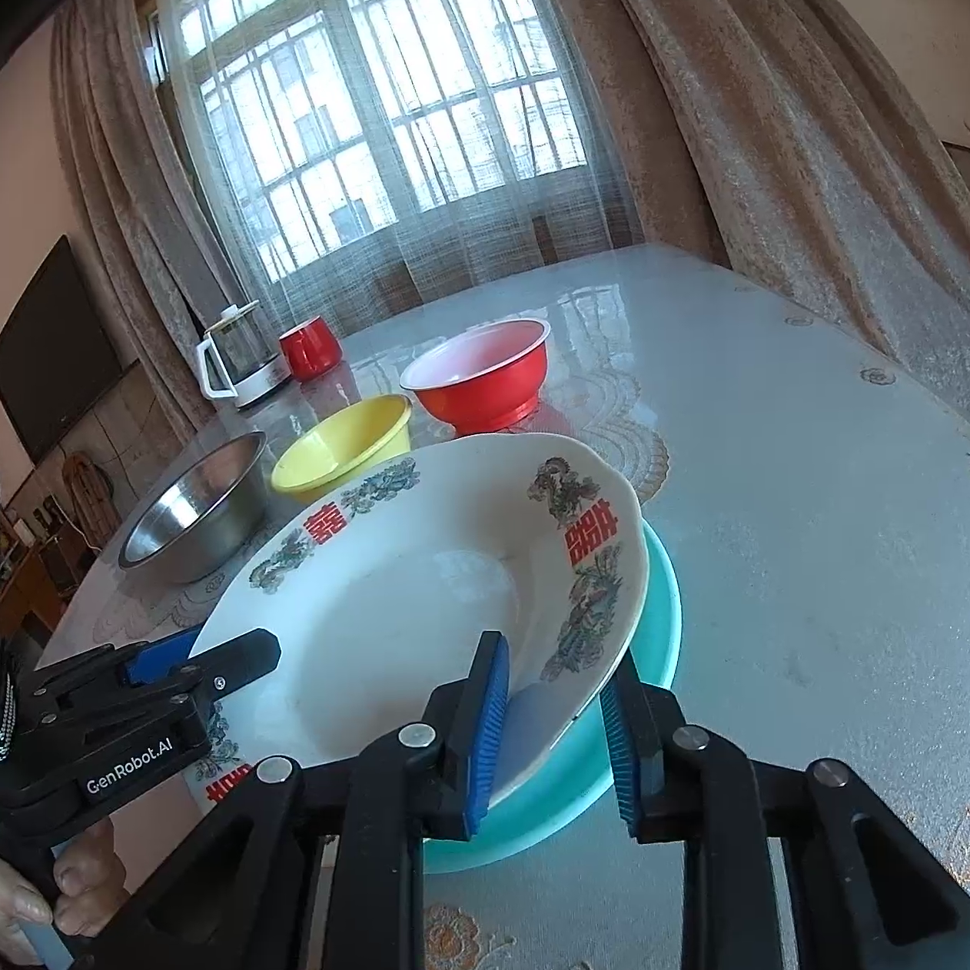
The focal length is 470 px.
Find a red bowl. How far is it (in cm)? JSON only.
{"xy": [483, 377], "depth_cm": 28.3}
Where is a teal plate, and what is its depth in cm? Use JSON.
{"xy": [573, 778], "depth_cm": 12.9}
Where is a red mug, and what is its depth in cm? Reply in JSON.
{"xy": [308, 345], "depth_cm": 61.8}
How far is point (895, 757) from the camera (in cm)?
10.6
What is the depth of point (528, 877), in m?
0.115
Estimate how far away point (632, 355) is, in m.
0.374
